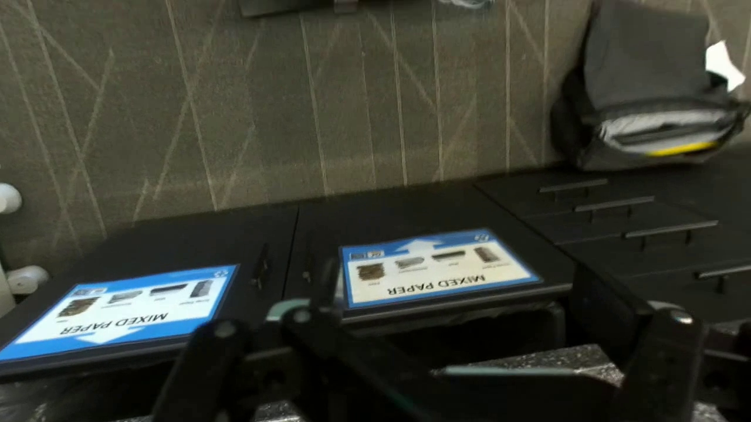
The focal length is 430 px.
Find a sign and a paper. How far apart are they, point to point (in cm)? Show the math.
Sign: at (444, 264), depth ≈ 70.1 cm
Paper: at (720, 66), depth ≈ 120.0 cm
Gap across the image ≈ 98.1 cm
Depth gap = 120.0 − 70.1 = 49.9 cm
Distance = √(gap across the image² + depth gap²) = √(98.1² + 49.9²) = 110.1 cm
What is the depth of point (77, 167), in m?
1.126
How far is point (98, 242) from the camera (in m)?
1.193
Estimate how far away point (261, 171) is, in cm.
117.7
